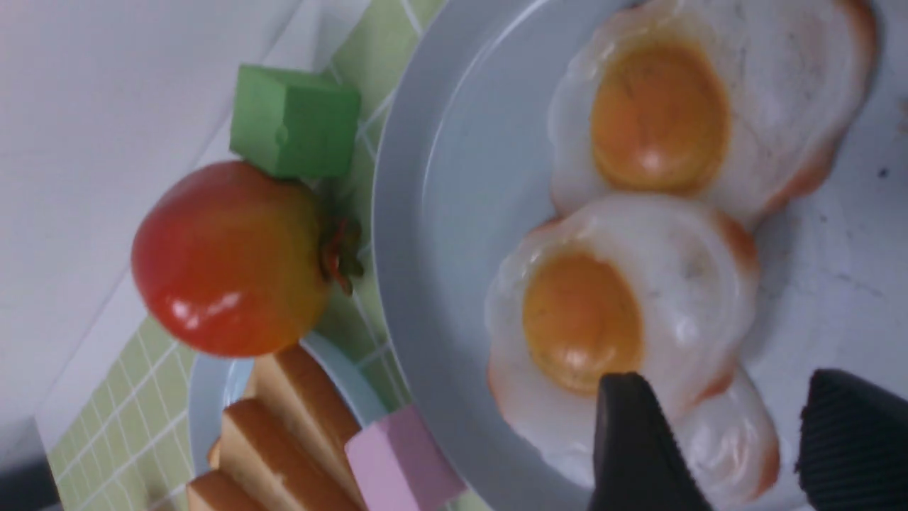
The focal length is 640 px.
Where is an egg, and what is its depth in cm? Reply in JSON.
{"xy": [711, 91], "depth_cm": 16.0}
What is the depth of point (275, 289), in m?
0.248
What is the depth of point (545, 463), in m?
0.221
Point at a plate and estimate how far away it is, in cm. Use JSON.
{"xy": [464, 153], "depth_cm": 22.6}
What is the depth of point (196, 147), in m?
0.362
